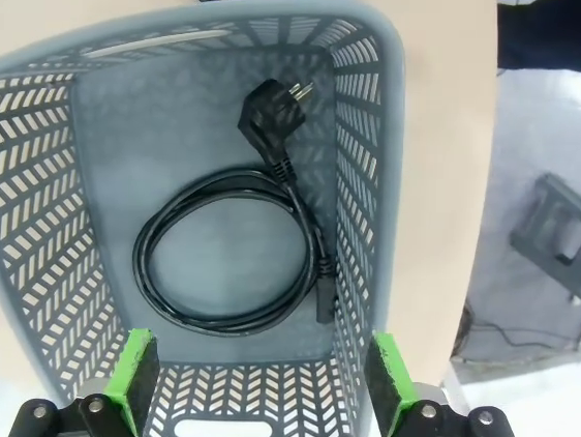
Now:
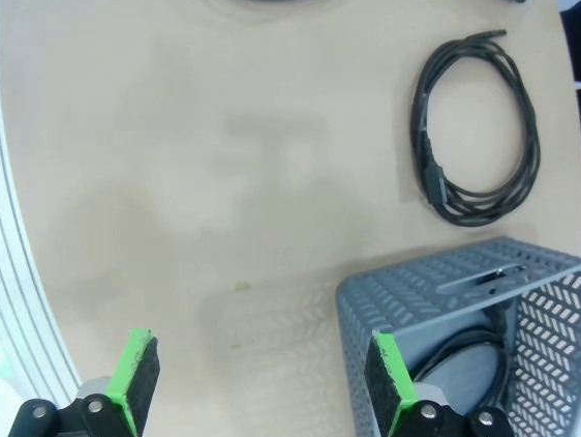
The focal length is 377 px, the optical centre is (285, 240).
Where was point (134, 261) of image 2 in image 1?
out of view
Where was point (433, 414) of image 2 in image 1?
on the gripper
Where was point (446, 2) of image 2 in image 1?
out of view
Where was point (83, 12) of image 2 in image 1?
out of view
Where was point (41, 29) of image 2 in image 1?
out of view
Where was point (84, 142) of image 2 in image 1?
out of view
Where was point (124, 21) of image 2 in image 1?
out of view
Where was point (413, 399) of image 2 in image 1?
on the gripper
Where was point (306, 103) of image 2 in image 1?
out of view
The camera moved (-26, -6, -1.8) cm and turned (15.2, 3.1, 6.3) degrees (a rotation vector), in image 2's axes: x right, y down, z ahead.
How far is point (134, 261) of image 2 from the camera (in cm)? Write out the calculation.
Same point in image 1: out of view, so can't triangulate
Estimated depth ≈ 28.5 cm
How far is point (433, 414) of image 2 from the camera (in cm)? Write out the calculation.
Same point in image 1: it moves with the camera, so can't triangulate
Estimated depth ≈ 8.5 cm
